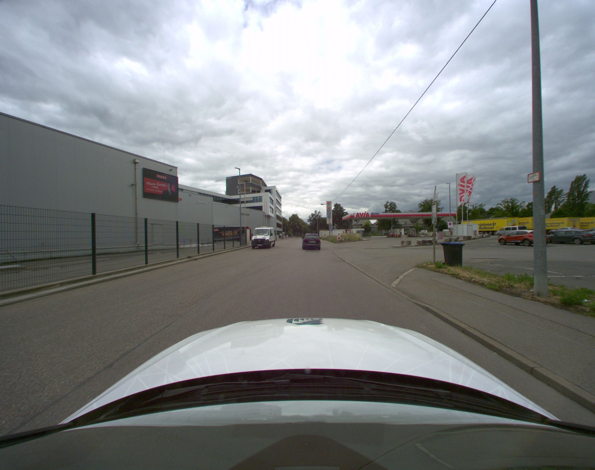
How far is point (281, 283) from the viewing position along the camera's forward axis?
278 inches

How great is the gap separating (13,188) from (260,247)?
18.2 meters

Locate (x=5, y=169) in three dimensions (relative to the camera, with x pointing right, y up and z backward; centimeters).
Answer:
(-1935, 412, -1454)

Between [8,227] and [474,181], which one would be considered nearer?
[8,227]

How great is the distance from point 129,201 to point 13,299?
63.8ft

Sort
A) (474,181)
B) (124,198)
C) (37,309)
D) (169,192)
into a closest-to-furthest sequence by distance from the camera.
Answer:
(37,309) < (124,198) < (169,192) < (474,181)

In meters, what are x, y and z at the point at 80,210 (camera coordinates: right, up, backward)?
(-17.89, 1.84, -17.98)

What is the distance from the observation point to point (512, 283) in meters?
5.79

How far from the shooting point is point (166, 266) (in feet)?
34.8

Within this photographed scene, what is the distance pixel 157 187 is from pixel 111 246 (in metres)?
7.48

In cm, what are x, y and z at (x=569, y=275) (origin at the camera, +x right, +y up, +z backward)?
(875, -136, -729)

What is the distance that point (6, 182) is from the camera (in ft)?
47.7

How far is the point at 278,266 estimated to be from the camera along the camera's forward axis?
35.1ft

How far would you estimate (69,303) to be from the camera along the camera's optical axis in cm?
507

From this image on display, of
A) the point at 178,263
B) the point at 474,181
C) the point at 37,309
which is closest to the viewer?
the point at 37,309

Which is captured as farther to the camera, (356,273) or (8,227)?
(8,227)

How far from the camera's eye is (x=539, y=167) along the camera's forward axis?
481 centimetres

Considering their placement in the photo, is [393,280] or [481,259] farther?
[481,259]

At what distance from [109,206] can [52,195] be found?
364cm

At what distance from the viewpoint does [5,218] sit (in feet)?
47.6

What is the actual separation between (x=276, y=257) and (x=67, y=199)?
56.5ft

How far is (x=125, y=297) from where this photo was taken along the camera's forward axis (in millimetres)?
5458

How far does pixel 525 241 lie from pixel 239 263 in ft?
90.5
